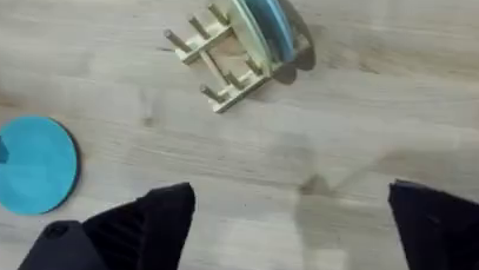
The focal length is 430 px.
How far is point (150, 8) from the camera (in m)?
0.496
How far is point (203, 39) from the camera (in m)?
0.469
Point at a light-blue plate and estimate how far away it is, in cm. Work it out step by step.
Location: (33, 166)
Edges: (32, 117), (32, 213)
Apparent size = 213 - 117 = 96 px
Real size: about 11.3 cm
Distance = focal length * real size / apparent size = 430 * 11.3 / 96 = 50.6 cm
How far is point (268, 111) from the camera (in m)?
0.472
